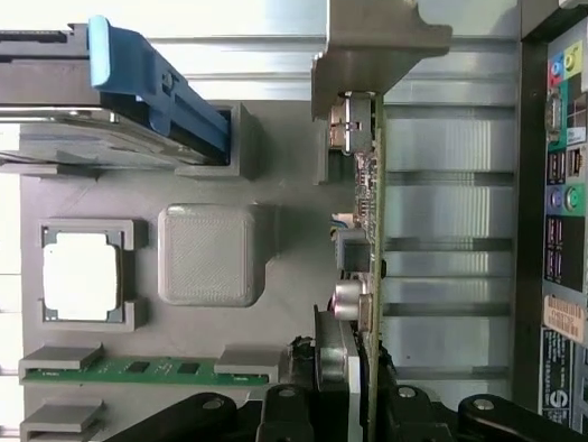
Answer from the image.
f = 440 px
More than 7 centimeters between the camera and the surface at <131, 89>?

Yes.

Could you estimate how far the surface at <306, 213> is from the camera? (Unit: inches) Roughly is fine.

10 inches.

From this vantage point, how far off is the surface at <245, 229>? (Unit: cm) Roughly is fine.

12 centimeters.

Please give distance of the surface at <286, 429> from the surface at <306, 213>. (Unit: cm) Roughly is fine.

18 centimeters.

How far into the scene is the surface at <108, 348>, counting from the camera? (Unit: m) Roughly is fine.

0.27 meters.

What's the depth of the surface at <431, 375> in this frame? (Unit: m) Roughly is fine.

0.27 meters.

